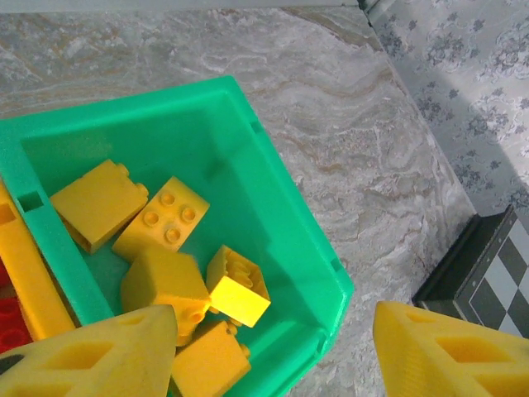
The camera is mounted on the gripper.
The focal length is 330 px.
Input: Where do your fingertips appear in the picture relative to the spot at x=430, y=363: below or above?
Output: above
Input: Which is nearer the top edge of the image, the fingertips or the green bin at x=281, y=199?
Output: the green bin at x=281, y=199
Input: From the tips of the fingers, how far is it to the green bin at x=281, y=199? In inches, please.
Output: 3.8 in
